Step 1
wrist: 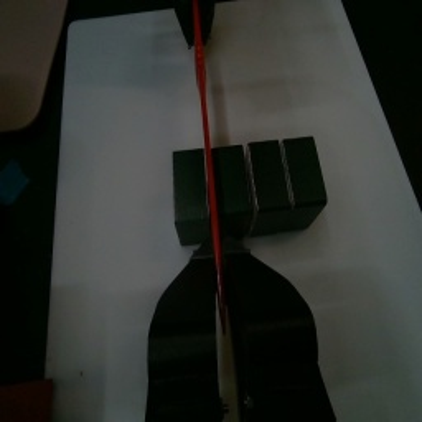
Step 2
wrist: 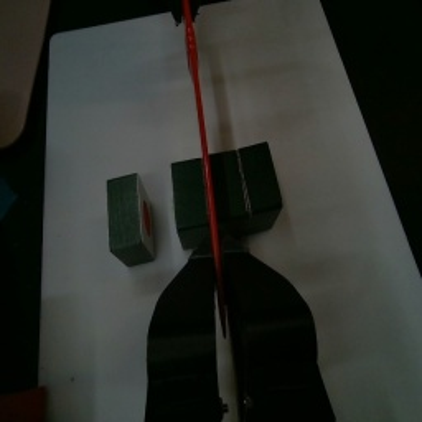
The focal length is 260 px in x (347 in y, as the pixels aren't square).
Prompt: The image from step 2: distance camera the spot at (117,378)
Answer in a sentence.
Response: The depth at the spot at (117,378) is 6.7 inches.

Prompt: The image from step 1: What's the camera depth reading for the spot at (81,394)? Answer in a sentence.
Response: Measured from the camera, the spot at (81,394) is 6.2 inches away.

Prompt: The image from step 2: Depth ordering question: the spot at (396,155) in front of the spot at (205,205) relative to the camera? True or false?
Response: False

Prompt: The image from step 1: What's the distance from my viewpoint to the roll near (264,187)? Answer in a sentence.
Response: Judging by eye, the roll near (264,187) is 6.2 inches from the camera.

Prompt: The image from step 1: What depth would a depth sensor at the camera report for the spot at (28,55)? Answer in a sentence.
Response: Along the camera's viewing axis, the spot at (28,55) is 9.9 inches out.

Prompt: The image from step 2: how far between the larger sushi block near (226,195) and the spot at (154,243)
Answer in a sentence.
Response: The vector from the larger sushi block near (226,195) to the spot at (154,243) has a length of 2.7 inches.

